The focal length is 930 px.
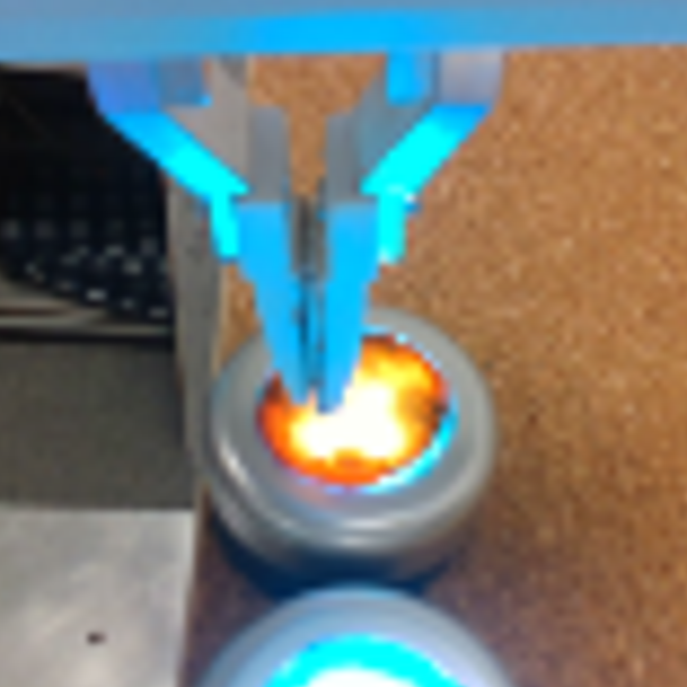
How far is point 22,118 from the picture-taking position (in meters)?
1.78

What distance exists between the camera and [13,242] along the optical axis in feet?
6.65

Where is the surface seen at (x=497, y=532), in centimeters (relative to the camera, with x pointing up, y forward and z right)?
(-4.9, 23.8, 4.0)

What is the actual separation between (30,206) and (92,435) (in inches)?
22.61

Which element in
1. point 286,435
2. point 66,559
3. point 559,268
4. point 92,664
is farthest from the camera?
point 66,559

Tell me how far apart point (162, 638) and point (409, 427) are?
51.8 centimetres

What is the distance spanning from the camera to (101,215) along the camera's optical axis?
2090 mm

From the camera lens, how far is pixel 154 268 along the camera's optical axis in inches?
79.42

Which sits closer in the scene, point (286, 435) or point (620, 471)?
point (286, 435)

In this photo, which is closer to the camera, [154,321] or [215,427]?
[215,427]

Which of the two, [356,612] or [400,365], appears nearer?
[356,612]

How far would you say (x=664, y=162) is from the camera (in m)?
0.33

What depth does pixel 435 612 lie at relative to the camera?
0.19 metres

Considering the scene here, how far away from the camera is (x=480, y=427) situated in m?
0.21

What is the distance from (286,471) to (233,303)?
0.09 metres

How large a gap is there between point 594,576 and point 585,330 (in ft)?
0.26

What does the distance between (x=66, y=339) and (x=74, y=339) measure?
0.061ft

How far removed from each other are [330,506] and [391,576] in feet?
0.08

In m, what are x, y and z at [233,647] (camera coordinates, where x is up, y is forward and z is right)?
(-0.058, 0.177, -0.021)

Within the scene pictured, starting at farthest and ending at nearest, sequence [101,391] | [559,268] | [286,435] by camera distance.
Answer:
[101,391] > [559,268] > [286,435]

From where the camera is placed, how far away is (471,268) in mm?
292

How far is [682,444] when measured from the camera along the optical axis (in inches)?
10.17

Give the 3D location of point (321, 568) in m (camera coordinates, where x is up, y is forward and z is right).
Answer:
(-0.049, 0.203, -0.005)
